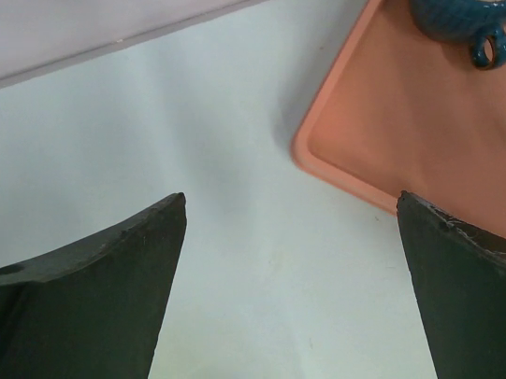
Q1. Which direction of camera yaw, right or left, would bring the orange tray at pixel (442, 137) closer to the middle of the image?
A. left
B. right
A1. B. right

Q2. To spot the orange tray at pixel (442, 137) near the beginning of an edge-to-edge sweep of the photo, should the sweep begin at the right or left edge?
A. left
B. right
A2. B. right

